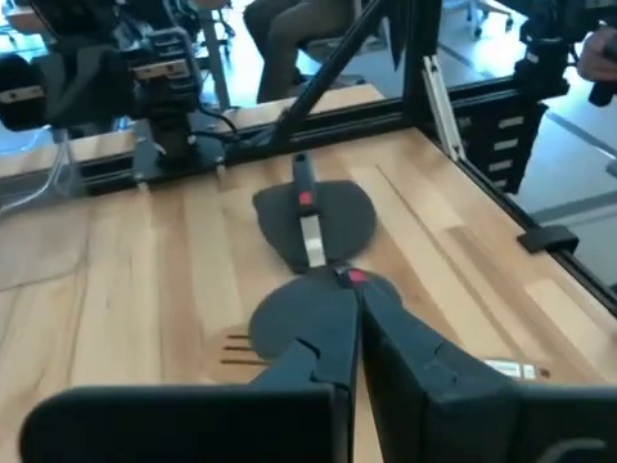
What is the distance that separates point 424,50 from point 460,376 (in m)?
0.60

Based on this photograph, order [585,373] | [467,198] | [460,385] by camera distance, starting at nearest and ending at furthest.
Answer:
[460,385]
[585,373]
[467,198]

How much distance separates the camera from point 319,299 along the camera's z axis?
0.37 meters

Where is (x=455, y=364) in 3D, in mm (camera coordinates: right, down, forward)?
(23, 21, 64)

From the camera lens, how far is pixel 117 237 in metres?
0.51

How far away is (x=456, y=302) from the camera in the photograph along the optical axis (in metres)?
0.39

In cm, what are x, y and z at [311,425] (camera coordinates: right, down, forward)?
(0.0, 1.7, 3.5)

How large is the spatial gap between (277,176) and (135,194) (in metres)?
0.19

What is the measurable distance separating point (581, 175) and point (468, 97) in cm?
159.5

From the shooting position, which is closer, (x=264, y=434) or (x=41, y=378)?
(x=264, y=434)

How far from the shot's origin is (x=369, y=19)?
529 mm

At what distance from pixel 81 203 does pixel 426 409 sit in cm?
59.9

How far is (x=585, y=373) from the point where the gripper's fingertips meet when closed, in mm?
317

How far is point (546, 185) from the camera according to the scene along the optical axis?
185.6 centimetres

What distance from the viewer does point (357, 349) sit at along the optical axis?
0.07 meters

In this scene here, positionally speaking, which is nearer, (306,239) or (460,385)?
(460,385)

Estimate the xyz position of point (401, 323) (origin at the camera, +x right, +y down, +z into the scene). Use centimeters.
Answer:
(1.8, 1.8, 8.1)

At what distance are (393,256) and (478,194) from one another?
0.15 metres

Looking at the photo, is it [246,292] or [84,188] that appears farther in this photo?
[84,188]

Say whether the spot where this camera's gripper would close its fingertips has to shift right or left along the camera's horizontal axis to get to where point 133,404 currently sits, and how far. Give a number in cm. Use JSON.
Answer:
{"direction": "left", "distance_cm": 2.9}

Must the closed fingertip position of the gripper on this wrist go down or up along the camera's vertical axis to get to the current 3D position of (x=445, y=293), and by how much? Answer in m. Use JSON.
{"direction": "down", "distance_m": 0.040}

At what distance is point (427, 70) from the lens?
579 millimetres

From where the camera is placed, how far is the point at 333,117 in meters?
0.65

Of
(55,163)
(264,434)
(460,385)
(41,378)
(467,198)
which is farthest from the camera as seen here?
(55,163)

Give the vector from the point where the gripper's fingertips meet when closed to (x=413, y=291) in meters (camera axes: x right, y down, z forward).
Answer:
(0.089, 0.038, 0.297)

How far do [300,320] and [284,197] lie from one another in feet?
0.53

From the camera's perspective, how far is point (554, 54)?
2.086 feet
